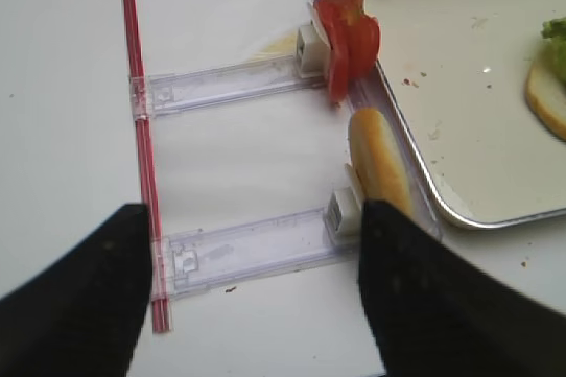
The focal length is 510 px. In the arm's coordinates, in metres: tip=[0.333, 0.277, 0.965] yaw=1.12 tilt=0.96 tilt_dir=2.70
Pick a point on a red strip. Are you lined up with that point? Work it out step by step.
Red strip: pixel (143, 136)
Where the gripper would land, going straight down: (257, 370)
Offset right in the image ≈ -0.084 m
Offset up in the image ≈ 0.159 m
Image right, in the arm's axes = (cos(yaw), sin(yaw)) = (cos(1.12), sin(1.12)) = (0.436, 0.900)
Image up, in the arm's axes = (-sin(yaw), cos(yaw)) = (-0.900, 0.436)
Move = offset right × image right + offset up × image up = -0.084 × (0.436, 0.900) + 0.159 × (-0.900, 0.436) = (-0.180, -0.006) m
New position = tip + move = (0.333, 0.277) + (-0.180, -0.006) = (0.153, 0.271) m
Distance to move = √((-0.180)² + (-0.006)²) = 0.180 m
Lined up (within 0.02 m)? 0.180 ≥ 0.02, so no
